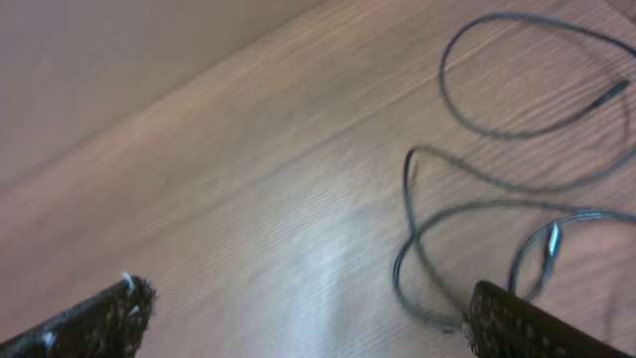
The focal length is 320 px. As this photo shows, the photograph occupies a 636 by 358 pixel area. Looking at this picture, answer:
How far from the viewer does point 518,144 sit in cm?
31.0

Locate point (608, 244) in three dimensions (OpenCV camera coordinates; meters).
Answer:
(0.249, 0.057, 0.271)

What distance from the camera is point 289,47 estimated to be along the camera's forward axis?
39.5 centimetres

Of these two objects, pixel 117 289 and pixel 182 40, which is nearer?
pixel 117 289

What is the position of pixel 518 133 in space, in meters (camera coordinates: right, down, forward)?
(0.198, -0.042, 0.312)

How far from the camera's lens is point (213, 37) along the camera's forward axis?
0.382 meters

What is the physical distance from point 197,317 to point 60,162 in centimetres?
28.0

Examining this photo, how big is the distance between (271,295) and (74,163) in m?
0.311

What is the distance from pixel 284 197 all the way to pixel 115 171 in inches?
8.62

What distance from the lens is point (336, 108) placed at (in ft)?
1.174

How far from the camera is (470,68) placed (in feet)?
1.121

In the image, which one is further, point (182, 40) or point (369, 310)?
point (182, 40)

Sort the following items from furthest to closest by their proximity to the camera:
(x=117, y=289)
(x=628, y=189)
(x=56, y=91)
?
1. (x=56, y=91)
2. (x=628, y=189)
3. (x=117, y=289)

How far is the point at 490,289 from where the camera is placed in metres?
0.085

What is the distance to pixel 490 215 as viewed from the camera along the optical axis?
296mm

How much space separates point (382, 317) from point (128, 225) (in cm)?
29.2

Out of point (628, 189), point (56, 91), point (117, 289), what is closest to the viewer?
point (117, 289)

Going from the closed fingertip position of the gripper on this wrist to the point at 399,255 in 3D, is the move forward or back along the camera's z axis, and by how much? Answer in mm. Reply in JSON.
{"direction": "forward", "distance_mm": 206}

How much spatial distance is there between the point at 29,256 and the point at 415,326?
44.0 centimetres

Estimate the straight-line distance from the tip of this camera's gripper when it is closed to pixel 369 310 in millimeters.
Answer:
220

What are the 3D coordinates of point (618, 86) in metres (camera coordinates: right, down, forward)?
(0.291, -0.087, 0.308)

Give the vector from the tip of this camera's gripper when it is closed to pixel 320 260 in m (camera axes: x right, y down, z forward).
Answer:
(0.005, 0.046, 0.219)

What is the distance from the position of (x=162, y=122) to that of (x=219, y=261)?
0.190 metres

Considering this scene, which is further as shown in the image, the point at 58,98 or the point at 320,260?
the point at 58,98

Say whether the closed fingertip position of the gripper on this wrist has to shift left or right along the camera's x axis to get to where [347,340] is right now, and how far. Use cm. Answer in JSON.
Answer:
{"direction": "right", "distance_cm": 2.9}

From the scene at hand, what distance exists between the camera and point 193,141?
38.1 cm

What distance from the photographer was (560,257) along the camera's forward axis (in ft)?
0.903
